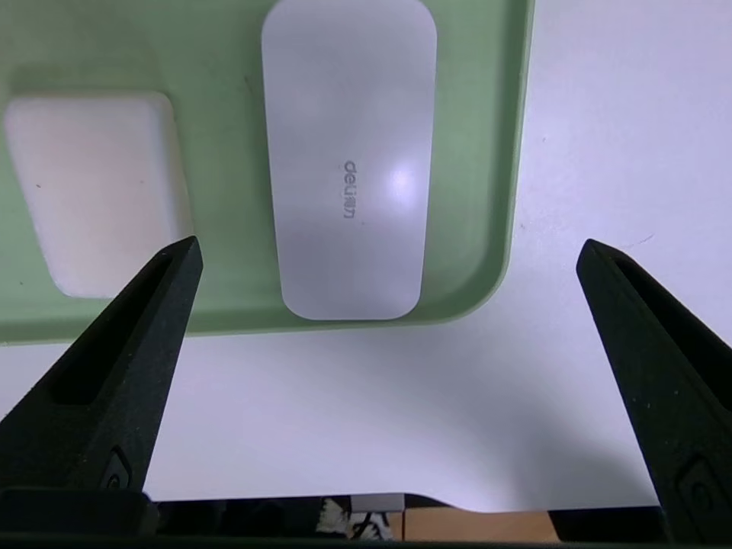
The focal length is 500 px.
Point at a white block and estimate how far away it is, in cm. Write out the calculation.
Position in the image: (91, 142)
Edge pixels: (27, 203), (183, 176)
Apparent span = √((183 − 27)² + (203 − 176)²) = 158 px
Physical span ≈ 6.1 cm
Distance from the camera = focal length × physical span ÷ apparent span = 500 × 6.1 ÷ 158 = 19.3 cm
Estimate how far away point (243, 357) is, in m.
0.267
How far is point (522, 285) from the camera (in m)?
0.246
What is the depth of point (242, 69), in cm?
20.0
